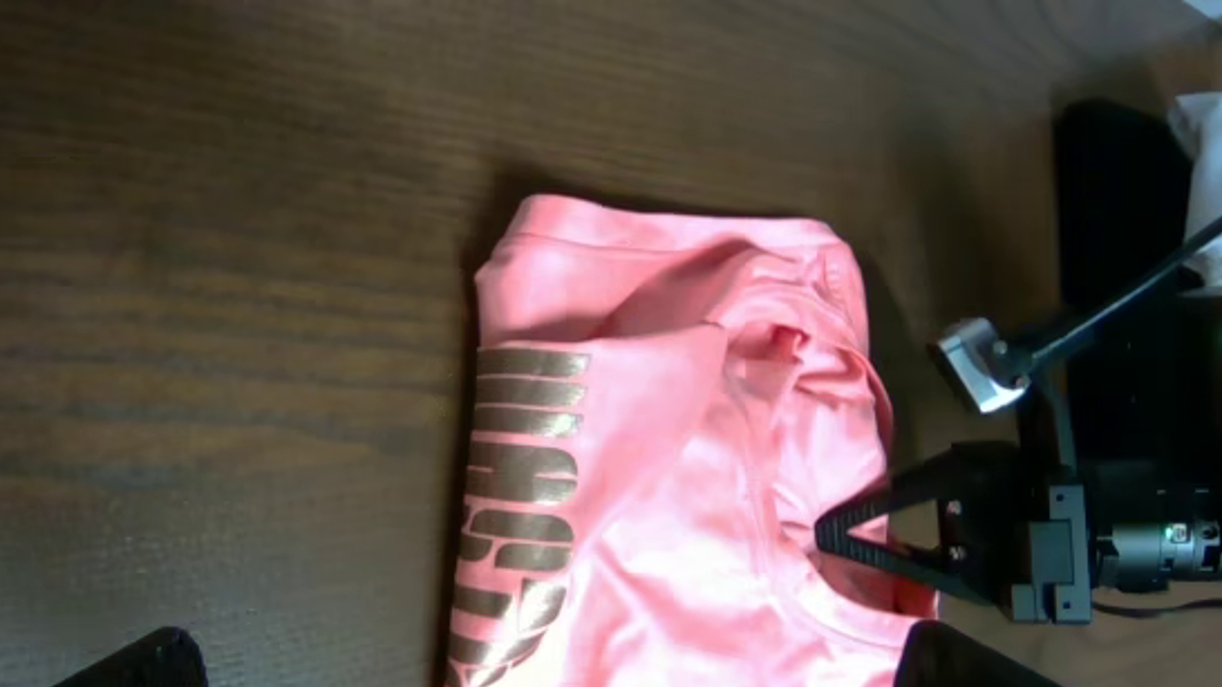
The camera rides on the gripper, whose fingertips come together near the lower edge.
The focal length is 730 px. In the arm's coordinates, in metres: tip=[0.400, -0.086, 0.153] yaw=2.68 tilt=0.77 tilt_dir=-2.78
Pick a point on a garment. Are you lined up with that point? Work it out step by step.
Garment: at (672, 663)
Where the gripper would land if lowered straight down: (250, 541)
Error right in the image ≈ 0.159 m
Error up in the image ≈ -0.054 m
Image right, in the arm's axes = (cos(yaw), sin(yaw)) = (cos(2.68), sin(2.68)) = (-0.895, 0.445)
Image up, in the arm's axes = (-sin(yaw), cos(yaw)) = (-0.445, -0.895)
Move = error right * image right + error up * image up = 0.159 * (-0.895, 0.445) + (-0.054) * (-0.445, -0.895) = (-0.118, 0.119) m
Target = tip + move = (0.400, -0.086) + (-0.118, 0.119) = (0.282, 0.033) m
Distance to move = sqrt((-0.118)^2 + 0.119^2) = 0.168 m
Lined up (within 0.02 m)? 0.168 >= 0.02, so no
